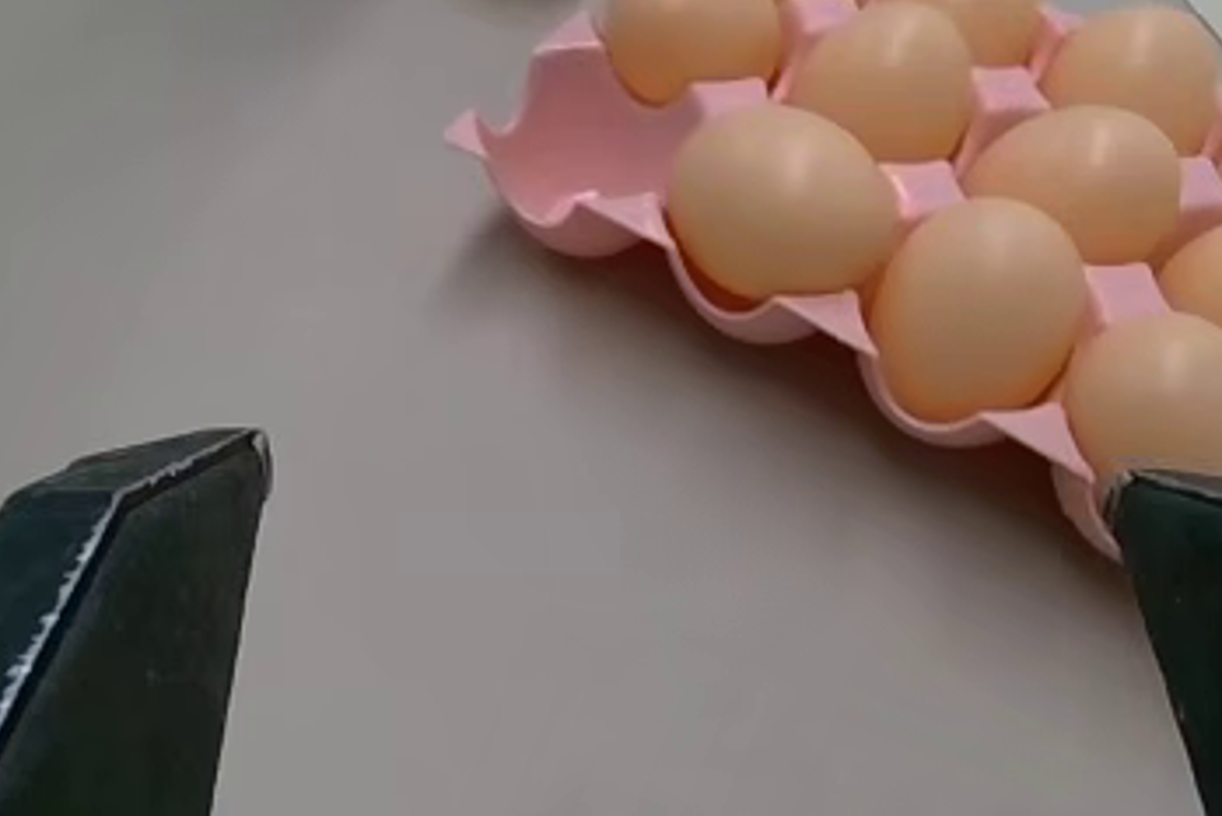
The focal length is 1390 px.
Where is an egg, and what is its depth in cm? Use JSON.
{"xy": [1097, 169], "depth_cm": 28.5}
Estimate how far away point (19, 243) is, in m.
0.294
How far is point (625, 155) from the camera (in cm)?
31.4
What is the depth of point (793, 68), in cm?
31.8
